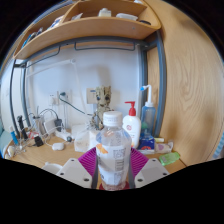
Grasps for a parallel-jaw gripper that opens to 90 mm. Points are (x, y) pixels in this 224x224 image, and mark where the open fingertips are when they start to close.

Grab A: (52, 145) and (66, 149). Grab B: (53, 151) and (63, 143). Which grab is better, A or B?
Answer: A

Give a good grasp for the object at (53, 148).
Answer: [[51, 148], [66, 145]]

